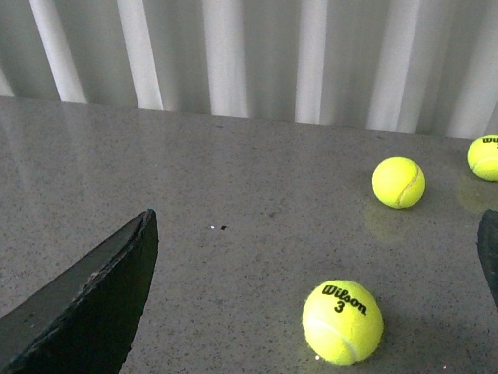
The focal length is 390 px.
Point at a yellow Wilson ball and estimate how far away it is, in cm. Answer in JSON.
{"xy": [493, 157], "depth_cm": 57.2}
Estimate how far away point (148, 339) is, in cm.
36.1
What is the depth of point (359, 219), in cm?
50.6
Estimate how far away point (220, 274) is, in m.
0.426
